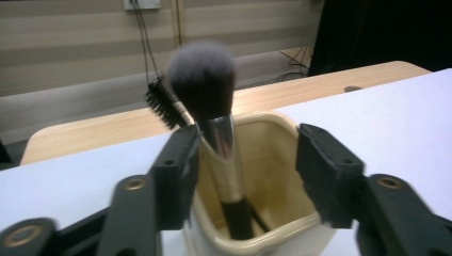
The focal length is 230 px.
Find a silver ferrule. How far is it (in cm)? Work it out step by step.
Location: (220, 149)
Endpoints: (205, 164), (239, 157)
Size in pixels = √((239 − 205)² + (164 − 157)²) = 35 px
True size ≈ 1.8 cm
Distance from the camera = focal length × true size / size in pixels = 230 × 1.8 / 35 = 11.8 cm
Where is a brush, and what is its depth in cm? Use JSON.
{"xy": [202, 72], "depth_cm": 9.3}
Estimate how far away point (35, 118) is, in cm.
126.3
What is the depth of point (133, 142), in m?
0.29
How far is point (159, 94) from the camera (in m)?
0.12
